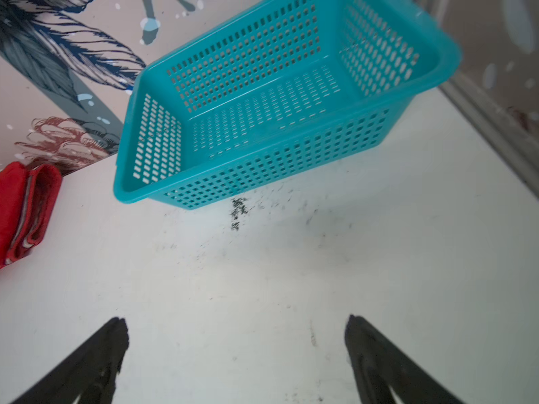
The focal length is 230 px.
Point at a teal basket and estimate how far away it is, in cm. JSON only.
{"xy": [286, 91], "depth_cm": 38.3}
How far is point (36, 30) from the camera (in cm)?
35.7
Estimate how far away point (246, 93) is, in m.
0.418
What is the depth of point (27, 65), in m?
0.394
